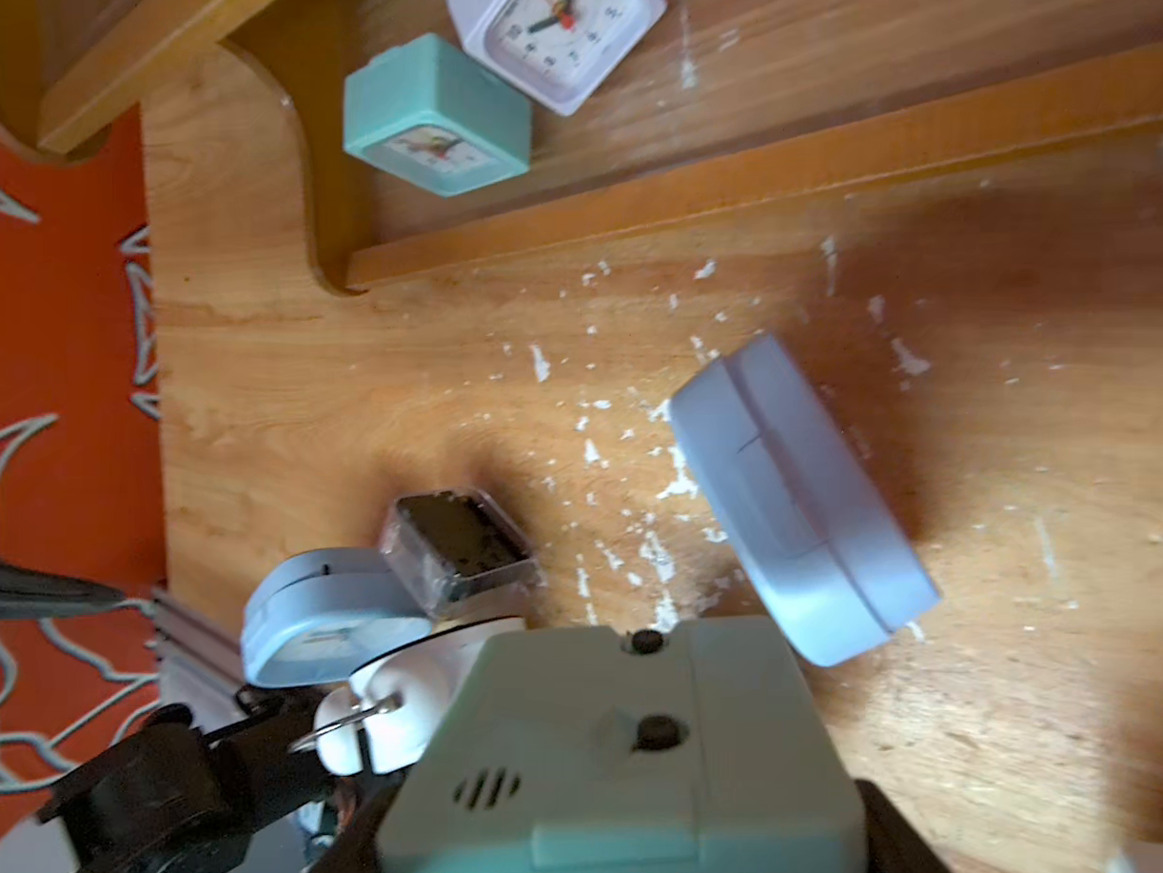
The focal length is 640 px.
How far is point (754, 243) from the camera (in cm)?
26.3
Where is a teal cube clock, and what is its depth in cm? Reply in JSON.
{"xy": [615, 819], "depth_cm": 6.9}
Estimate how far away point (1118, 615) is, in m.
0.205
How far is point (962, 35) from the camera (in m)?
0.215
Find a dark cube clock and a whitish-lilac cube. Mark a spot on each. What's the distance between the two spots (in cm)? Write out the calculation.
Dark cube clock: at (460, 551), depth ≈ 31.3 cm
Whitish-lilac cube: at (556, 6), depth ≈ 23.6 cm
Gap in the image plane ≈ 20.6 cm
Depth gap = 31.3 - 23.6 = 7.7 cm
Straight-line distance = √(gap in the image plane² + depth gap²) = √(20.6² + 7.7²) = 22.0 cm
